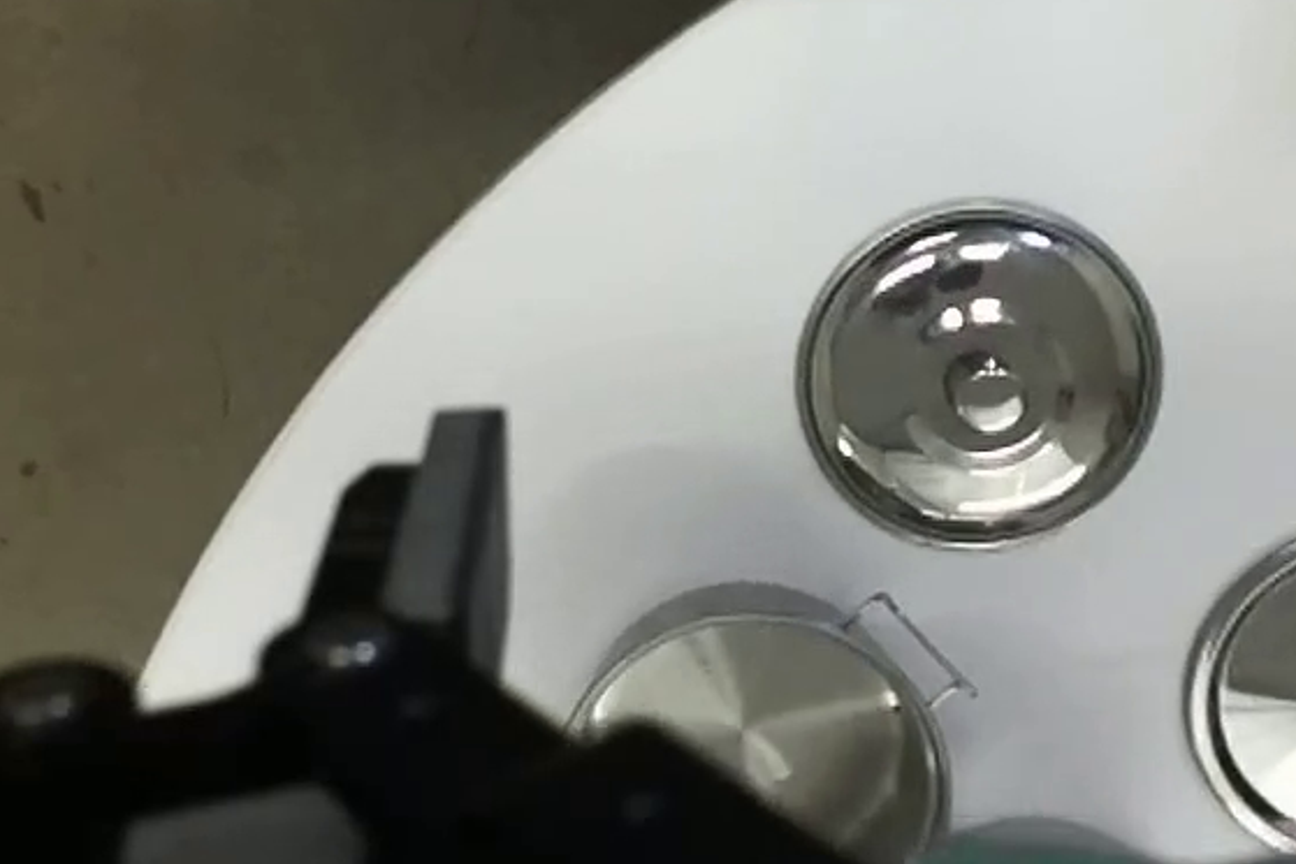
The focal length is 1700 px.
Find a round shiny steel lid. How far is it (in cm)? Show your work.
Position in the image: (979, 346)
Edge pixels: (798, 375), (1160, 375)
Span in pixels = 1160 − 798 = 362 px
Real span ≈ 9.5 cm
Distance = focal length × real span ÷ span in pixels = 1700 × 9.5 ÷ 362 = 44.6 cm
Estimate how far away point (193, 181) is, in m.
1.231
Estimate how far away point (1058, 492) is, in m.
0.457
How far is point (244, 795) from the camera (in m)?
0.111
